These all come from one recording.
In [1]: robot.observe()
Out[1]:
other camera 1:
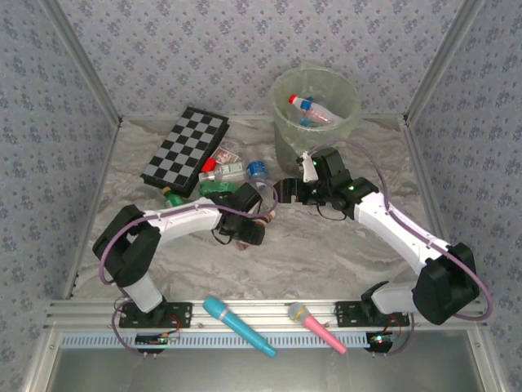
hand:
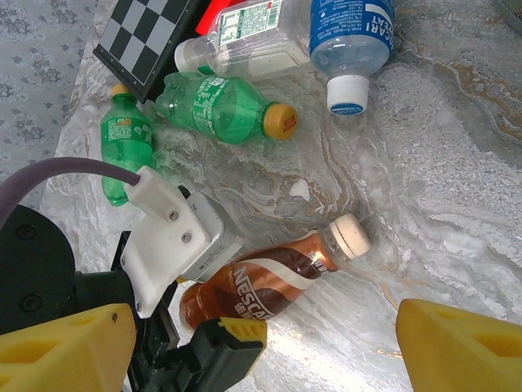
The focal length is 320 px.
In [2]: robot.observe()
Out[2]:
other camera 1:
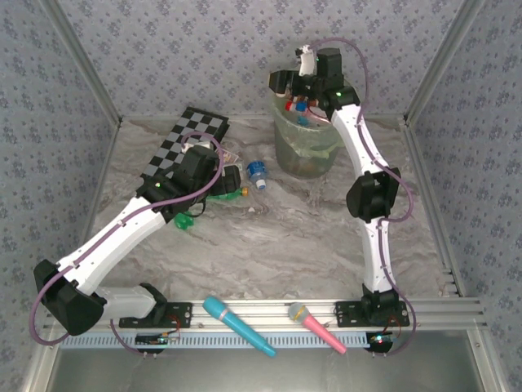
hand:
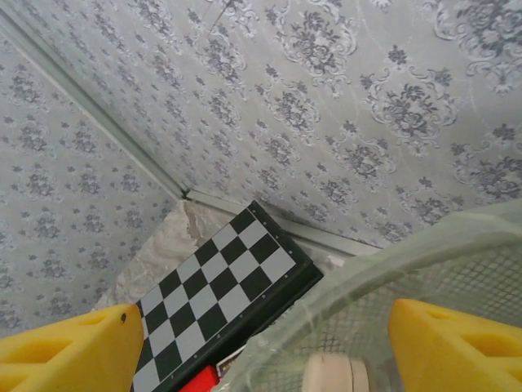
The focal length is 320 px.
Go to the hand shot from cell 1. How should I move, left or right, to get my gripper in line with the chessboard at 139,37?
left

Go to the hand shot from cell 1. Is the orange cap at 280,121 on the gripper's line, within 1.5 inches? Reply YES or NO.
YES.

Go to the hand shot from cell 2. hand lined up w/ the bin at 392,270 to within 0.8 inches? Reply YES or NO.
NO.

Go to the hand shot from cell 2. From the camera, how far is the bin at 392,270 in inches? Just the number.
4.3

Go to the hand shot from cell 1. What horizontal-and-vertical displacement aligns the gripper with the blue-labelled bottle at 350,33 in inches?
2.4 to the right, 3.2 up

